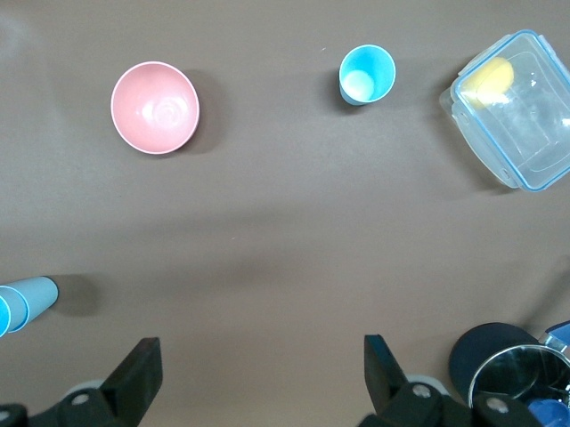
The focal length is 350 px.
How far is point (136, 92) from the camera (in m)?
0.533
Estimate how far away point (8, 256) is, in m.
0.606
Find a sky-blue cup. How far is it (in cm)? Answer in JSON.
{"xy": [367, 73], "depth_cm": 53.7}
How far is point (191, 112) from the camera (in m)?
0.540
